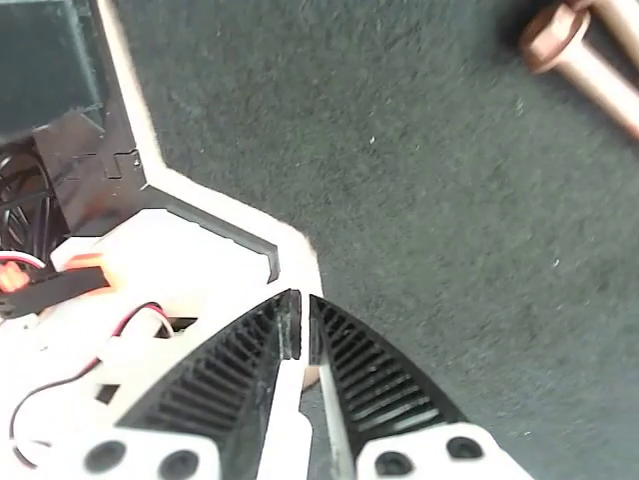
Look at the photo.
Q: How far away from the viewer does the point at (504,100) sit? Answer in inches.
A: 6.5
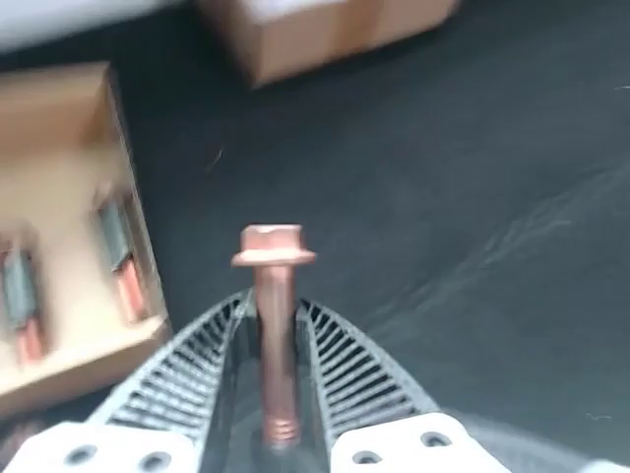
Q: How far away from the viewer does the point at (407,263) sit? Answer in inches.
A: 9.0
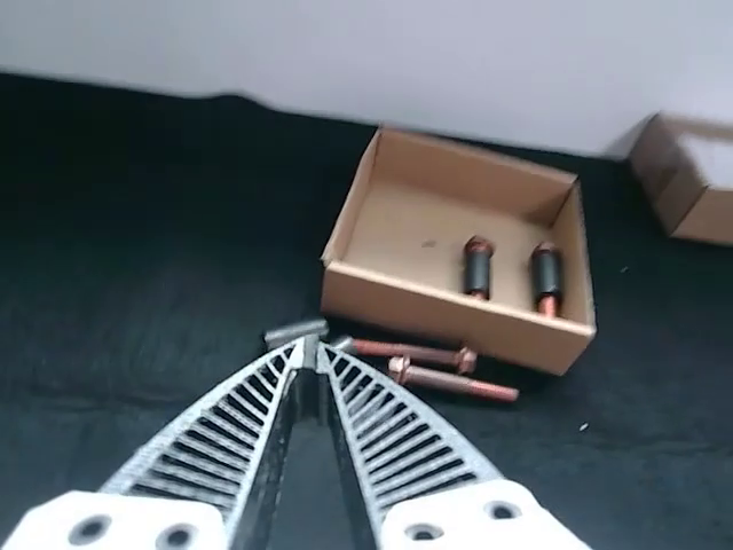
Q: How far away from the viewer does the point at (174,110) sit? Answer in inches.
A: 15.3
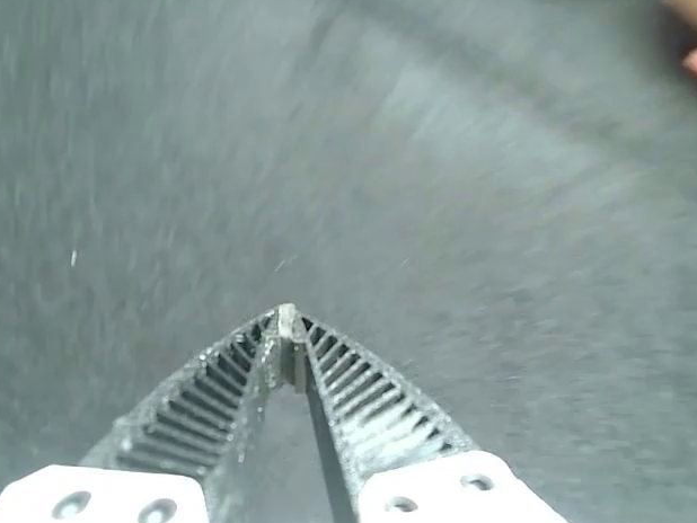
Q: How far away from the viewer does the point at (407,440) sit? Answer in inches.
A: 3.5
